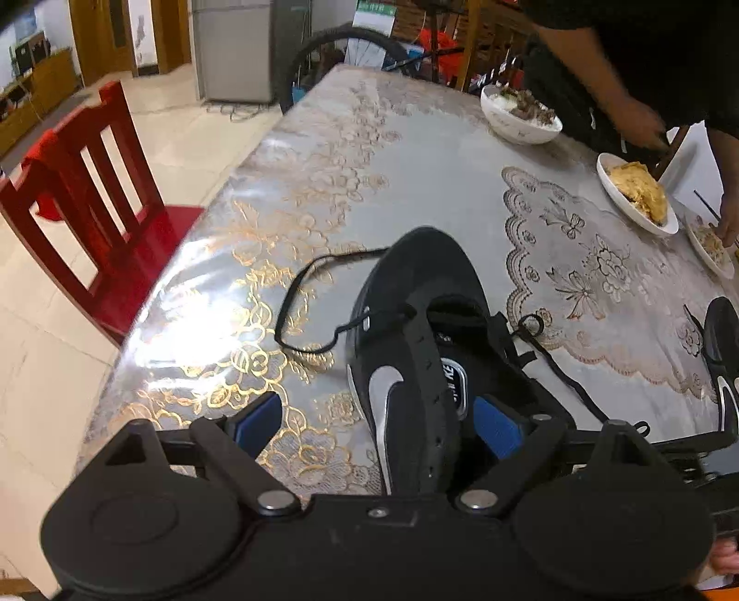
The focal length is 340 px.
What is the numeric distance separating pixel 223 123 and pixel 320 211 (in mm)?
1771

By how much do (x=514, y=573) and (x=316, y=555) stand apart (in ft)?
0.101

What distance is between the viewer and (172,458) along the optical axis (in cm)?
8.0

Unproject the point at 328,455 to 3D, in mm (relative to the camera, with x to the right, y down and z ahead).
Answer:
(-36, 98, 229)

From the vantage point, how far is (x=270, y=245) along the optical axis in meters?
0.311

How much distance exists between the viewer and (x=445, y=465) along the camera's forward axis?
0.132 metres

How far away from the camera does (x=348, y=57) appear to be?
1.391m

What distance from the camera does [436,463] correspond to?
0.437 feet

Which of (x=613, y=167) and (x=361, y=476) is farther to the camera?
(x=613, y=167)

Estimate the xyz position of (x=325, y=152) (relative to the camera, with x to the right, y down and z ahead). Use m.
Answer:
(-0.067, -0.206, 0.396)

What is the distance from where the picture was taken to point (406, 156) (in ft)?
1.362

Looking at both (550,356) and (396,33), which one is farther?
(396,33)

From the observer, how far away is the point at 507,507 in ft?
0.181

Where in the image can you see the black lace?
[286, 307]

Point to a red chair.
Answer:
(93, 194)

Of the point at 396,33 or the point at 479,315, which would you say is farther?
the point at 396,33

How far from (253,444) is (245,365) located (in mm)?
149

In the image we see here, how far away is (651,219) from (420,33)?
5.702 feet

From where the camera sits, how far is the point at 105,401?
0.690ft

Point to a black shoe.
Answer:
(416, 278)
